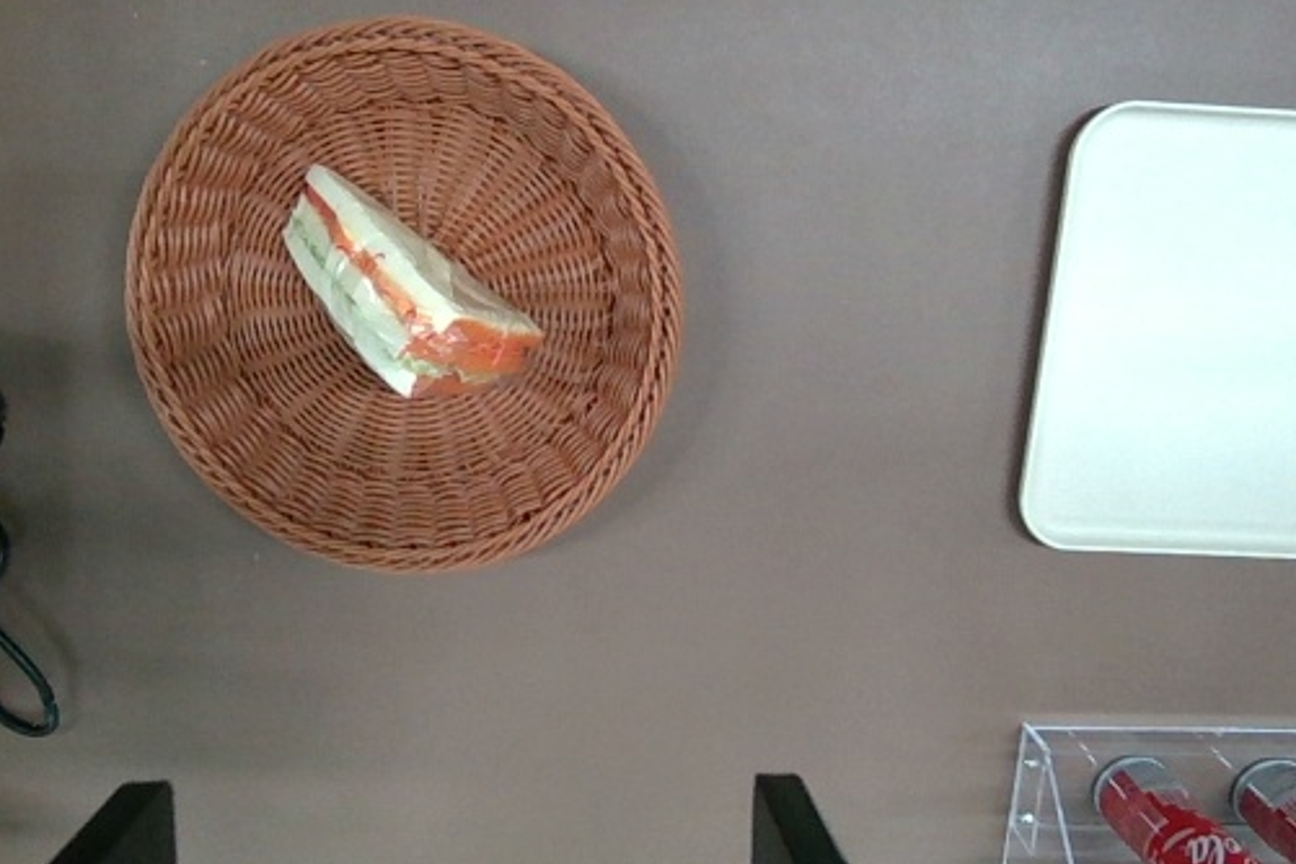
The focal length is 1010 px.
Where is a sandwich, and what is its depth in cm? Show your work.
Location: (410, 288)
Edge pixels: (354, 348), (430, 247)
Size in pixels = sqrt((430 - 354)^2 + (348 - 247)^2) = 126 px
Actual size ≈ 6.3 cm
Depth = focal length * actual size / size in pixels = 1010 * 6.3 / 126 = 50.5 cm
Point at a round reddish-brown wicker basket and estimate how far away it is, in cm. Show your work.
Location: (192, 358)
Edge pixels: (125, 294), (681, 294)
Size in pixels = 681 - 125 = 556 px
Actual size ≈ 29.3 cm
Depth = focal length * actual size / size in pixels = 1010 * 29.3 / 556 = 53.2 cm
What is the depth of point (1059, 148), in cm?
57.4
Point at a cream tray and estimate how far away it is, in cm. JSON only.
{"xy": [1237, 334], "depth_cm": 59.6}
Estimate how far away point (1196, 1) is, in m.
0.557
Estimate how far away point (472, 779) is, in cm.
65.7
